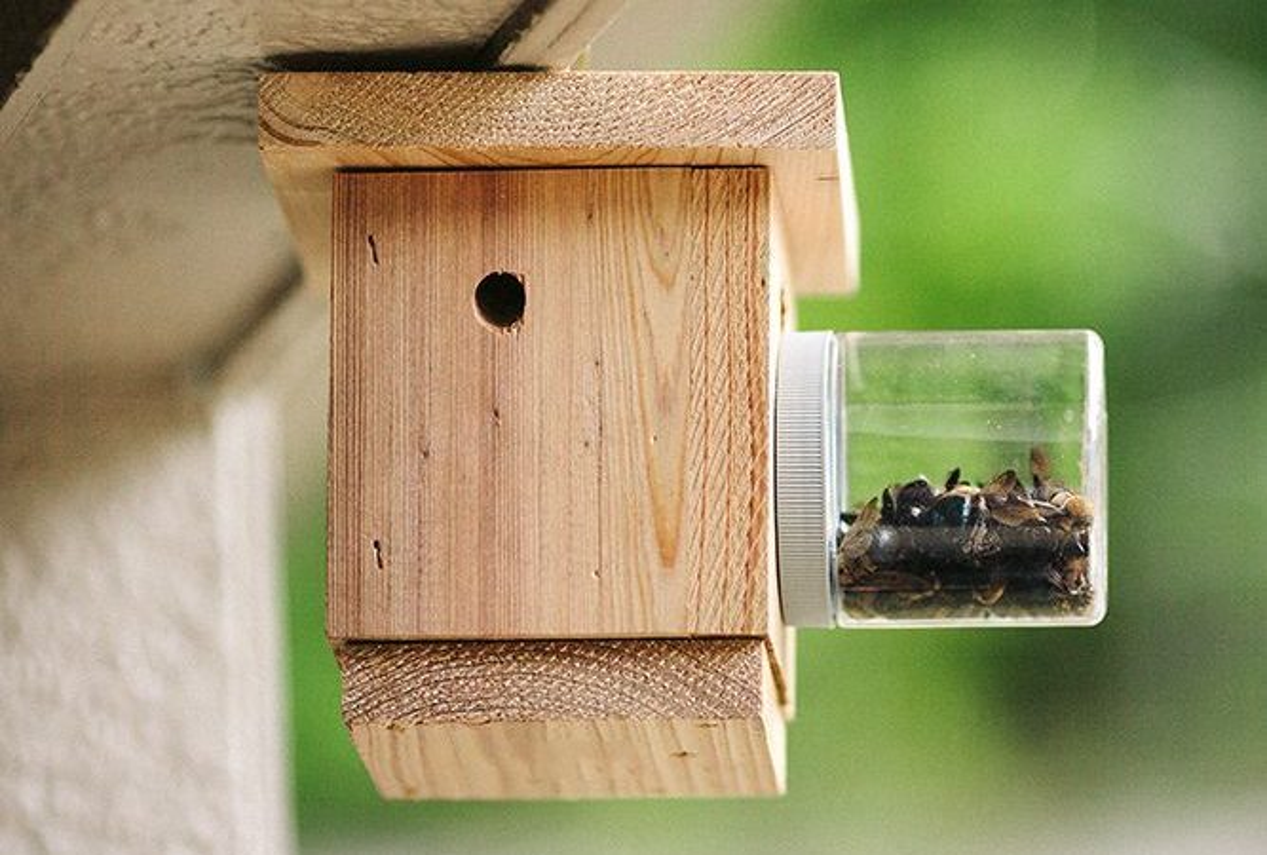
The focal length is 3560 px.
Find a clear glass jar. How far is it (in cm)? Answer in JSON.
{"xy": [943, 479], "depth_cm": 83.7}
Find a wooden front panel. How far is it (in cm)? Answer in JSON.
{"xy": [549, 405], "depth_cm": 80.8}
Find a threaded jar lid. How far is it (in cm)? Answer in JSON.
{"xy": [806, 477], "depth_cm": 82.0}
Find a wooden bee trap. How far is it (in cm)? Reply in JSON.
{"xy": [557, 415], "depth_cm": 80.7}
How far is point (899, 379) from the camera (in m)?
0.855
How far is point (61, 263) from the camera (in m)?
0.826
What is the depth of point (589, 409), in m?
0.807
